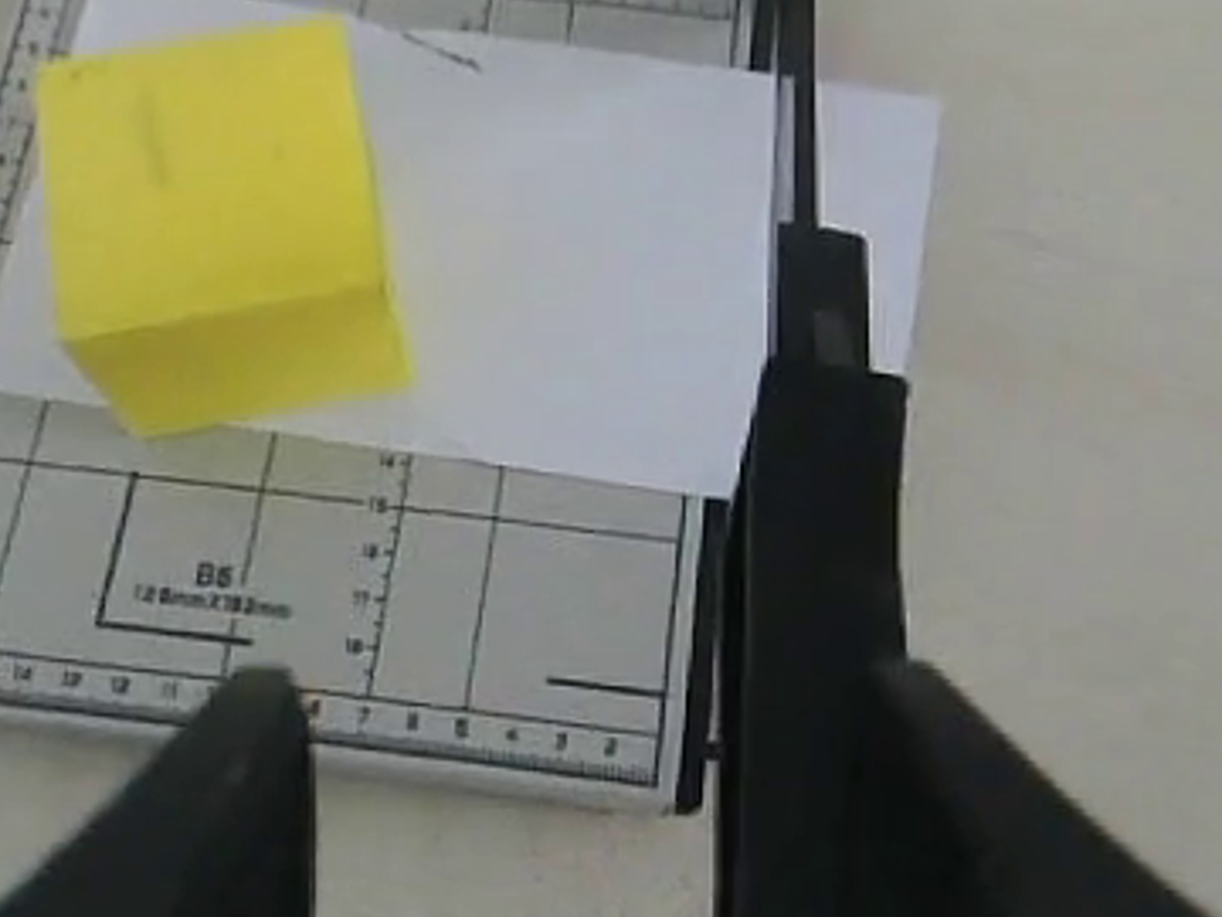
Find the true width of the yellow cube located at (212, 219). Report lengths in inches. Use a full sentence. For the yellow cube located at (212, 219), the width is 2.4 inches.
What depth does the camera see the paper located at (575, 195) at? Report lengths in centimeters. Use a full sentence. The depth of the paper located at (575, 195) is 37.9 centimeters.
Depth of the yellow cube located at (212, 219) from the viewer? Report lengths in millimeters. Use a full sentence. In camera coordinates, the yellow cube located at (212, 219) has a depth of 313 millimeters.
